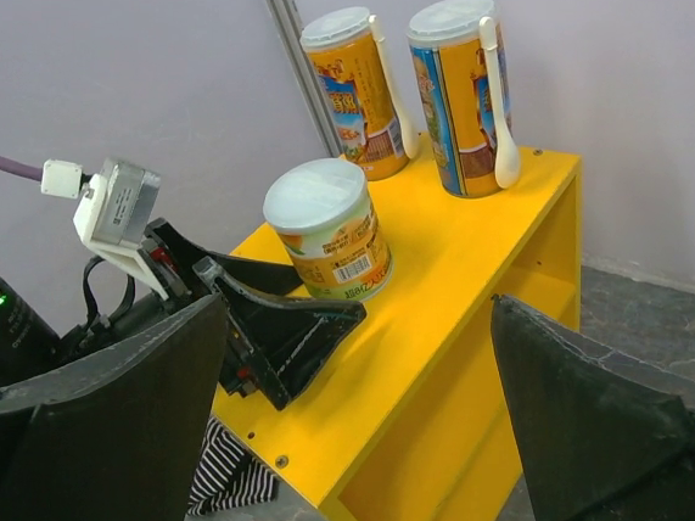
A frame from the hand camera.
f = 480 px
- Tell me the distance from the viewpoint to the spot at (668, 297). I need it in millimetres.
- 655 mm
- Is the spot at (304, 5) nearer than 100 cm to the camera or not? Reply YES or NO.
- YES
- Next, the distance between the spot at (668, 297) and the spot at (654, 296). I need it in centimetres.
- 1.8 cm
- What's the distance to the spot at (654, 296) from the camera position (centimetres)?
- 66.5 cm
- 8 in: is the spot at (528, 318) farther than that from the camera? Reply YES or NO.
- NO
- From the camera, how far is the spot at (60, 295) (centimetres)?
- 67.8 cm
